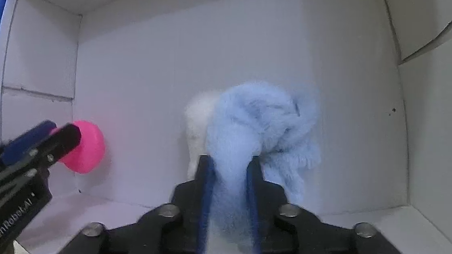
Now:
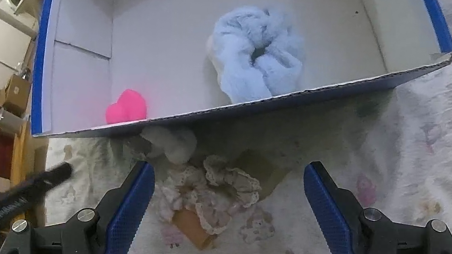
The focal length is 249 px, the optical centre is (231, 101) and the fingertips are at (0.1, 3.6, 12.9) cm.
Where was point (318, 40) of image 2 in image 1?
[340, 143]
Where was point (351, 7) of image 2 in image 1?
[389, 99]
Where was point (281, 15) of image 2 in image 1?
[314, 119]
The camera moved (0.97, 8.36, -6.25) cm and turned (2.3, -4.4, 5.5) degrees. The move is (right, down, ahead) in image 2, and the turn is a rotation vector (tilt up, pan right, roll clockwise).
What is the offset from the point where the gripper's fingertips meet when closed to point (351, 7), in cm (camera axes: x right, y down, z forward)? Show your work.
In image 1: (389, 99)
Lens distortion: too large to triangulate
Estimated depth ≈ 20.6 cm
Right of the camera ≈ 11.6 cm
Down from the camera ≈ -9.1 cm
Offset = (right, down, depth) - fingertips = (11.6, -9.1, 20.6) - (0.1, 3.6, 12.9) = (11.5, -12.7, 7.7) cm
Would the fingertips close on that exact spot? no
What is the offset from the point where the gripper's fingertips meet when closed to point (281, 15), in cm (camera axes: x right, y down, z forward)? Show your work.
In image 1: (314, 119)
Lens distortion: small
Corrected for the turn = (314, 119) rotated by (-2.3, 4.4, -5.5) degrees = (338, 121)
Disparity in y = 121 - 15 = 106 px
Pixels from centre = 121 - 101 = 20 px
Depth = (focal length * move down - pixels from centre * move ahead) / disparity = (249 * 8.36 - 20 * (-6.25)) / 106 = (2081.64 - (-125)) / 106 = 2206.64 / 106 = 20.8 cm
Right of the camera ≈ 4.5 cm
Down from the camera ≈ -7.6 cm
Offset = (right, down, depth) - fingertips = (4.5, -7.6, 20.8) - (0.1, 3.6, 12.9) = (4.4, -11.2, 7.9) cm
Would the fingertips close on that exact spot? no
